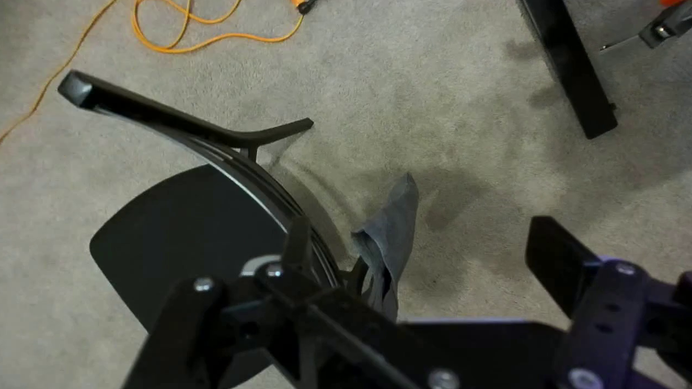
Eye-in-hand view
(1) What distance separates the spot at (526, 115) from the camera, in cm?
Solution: It's about 114cm away.
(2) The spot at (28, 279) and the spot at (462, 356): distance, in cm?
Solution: roughly 192cm
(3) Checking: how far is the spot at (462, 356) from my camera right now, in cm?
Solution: Somewhere near 9cm.
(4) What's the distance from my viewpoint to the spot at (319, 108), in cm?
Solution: Roughly 121cm.
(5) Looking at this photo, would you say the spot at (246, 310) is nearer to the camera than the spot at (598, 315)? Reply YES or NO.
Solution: NO
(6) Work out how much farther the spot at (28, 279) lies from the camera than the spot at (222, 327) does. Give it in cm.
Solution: Around 142cm, I think.
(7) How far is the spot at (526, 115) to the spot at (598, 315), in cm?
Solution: Looks like 117cm.
